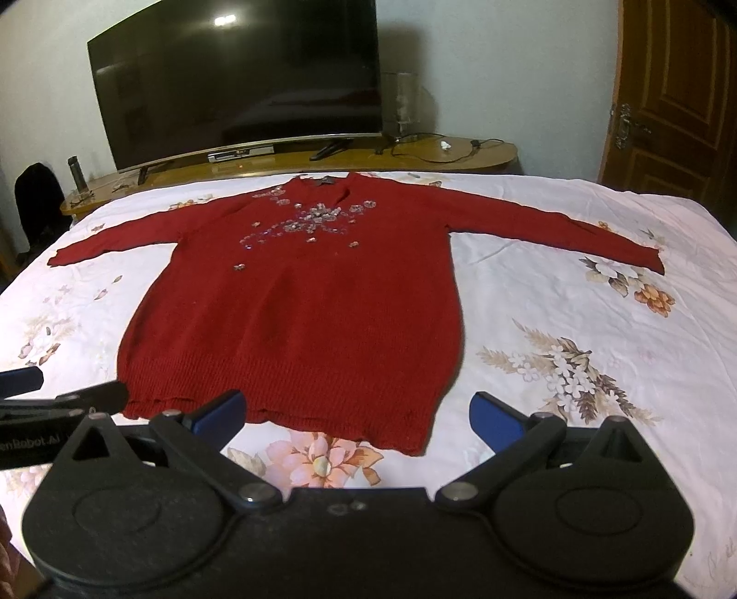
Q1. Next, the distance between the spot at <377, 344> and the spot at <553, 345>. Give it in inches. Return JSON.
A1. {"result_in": 8.0}

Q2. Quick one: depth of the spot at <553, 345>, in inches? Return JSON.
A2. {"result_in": 13.6}

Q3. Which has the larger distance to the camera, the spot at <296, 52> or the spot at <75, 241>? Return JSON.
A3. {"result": "spot at <296, 52>"}

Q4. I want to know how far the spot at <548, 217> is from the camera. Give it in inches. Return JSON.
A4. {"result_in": 20.8}

